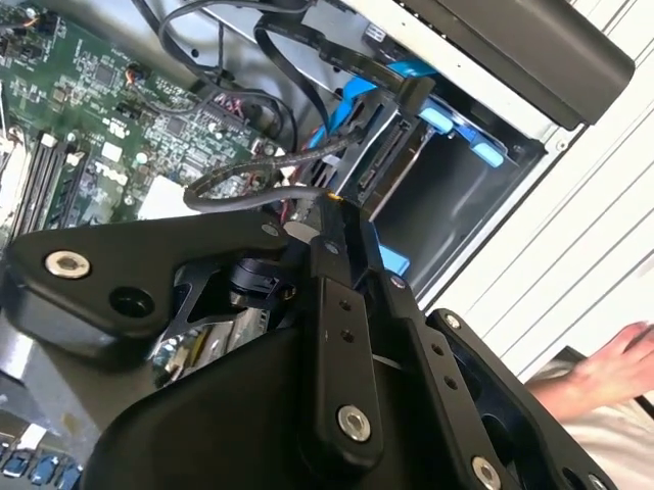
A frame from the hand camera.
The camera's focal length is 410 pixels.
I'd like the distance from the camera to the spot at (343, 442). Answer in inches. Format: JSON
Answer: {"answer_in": 2.4}
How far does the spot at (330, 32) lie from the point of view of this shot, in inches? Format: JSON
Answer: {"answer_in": 8.6}
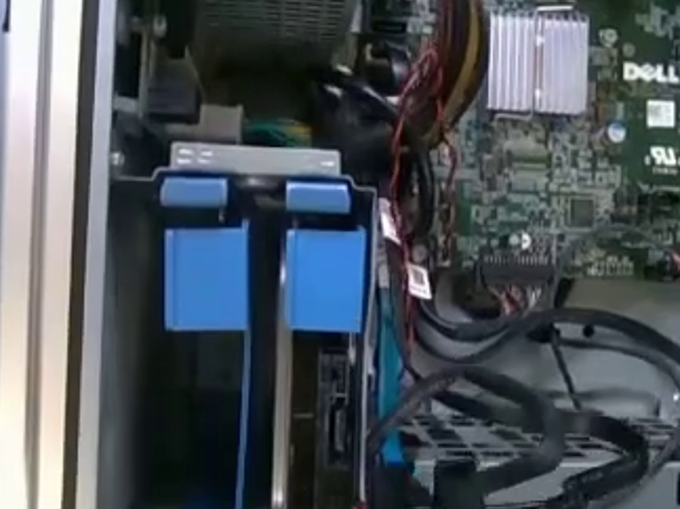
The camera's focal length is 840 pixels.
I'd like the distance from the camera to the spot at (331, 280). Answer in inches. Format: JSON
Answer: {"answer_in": 8.5}
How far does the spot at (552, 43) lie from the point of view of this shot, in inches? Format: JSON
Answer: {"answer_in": 14.0}
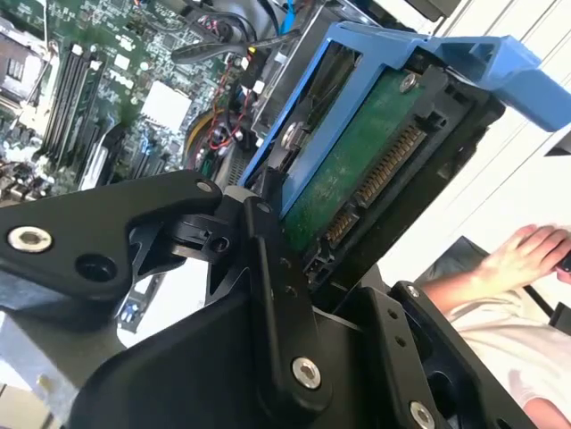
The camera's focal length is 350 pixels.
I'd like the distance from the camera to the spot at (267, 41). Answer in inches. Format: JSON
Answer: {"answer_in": 10.4}
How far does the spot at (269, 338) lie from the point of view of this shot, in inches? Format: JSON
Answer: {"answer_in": 2.7}
